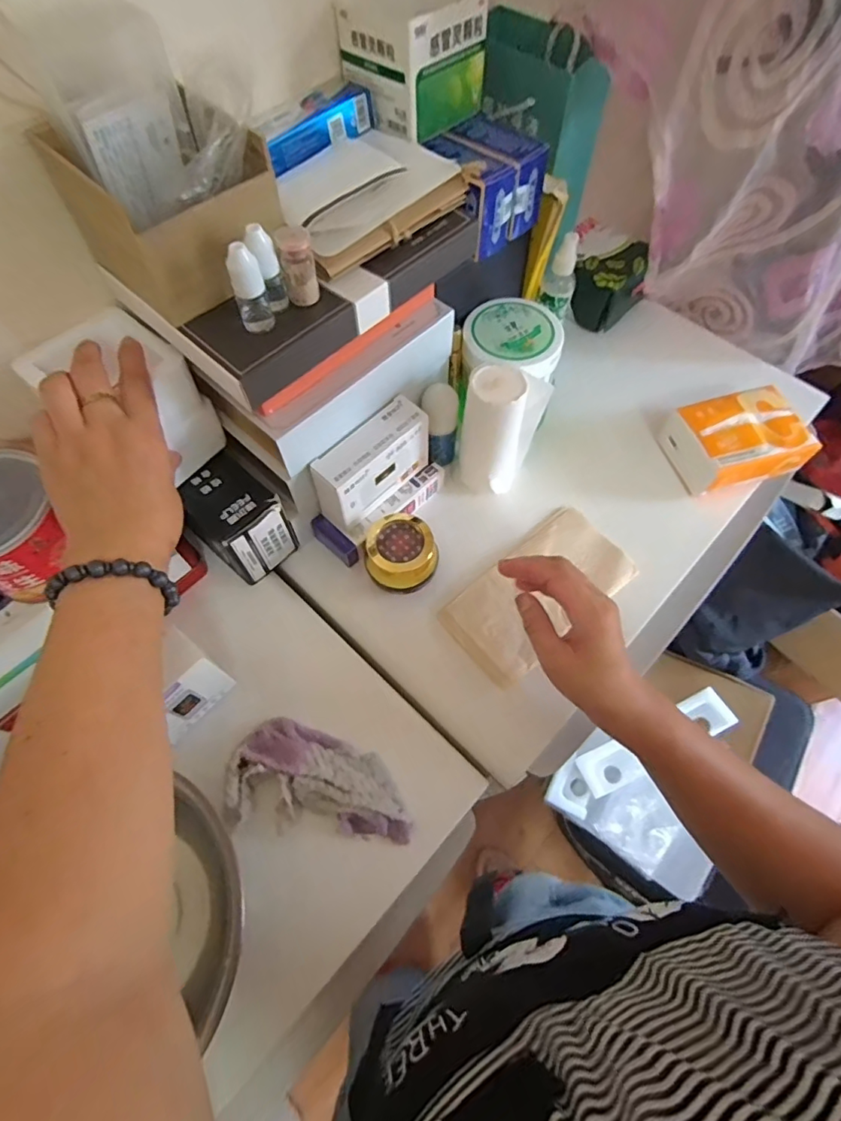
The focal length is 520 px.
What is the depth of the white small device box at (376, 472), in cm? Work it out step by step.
Endpoints: (319, 507), (426, 414)
Physical span: about 12.9 cm
Span in the image = sqrt((426 - 319)^2 + (507 - 414)^2) = 142 px
Distance = focal length * physical span / span in the image = 520 * 12.9 / 142 = 47.2 cm
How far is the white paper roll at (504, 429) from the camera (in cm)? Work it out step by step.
Endpoints: (519, 369), (467, 489)
Physical span: about 12.5 cm
Span in the image = sqrt((519 - 467)^2 + (489 - 369)^2) = 131 px
Distance = focal length * physical span / span in the image = 520 * 12.5 / 131 = 49.6 cm
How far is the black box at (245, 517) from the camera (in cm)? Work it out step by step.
Endpoints: (191, 476), (285, 560)
Physical span: about 11.5 cm
Span in the image = sqrt((285 - 191)^2 + (560 - 476)^2) = 126 px
Distance = focal length * physical span / span in the image = 520 * 11.5 / 126 = 47.5 cm
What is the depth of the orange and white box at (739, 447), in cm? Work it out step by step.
Endpoints: (664, 454), (809, 424)
Physical span: about 15.4 cm
Span in the image = sqrt((809 - 664)^2 + (454 - 424)^2) = 148 px
Distance = focal length * physical span / span in the image = 520 * 15.4 / 148 = 54.1 cm
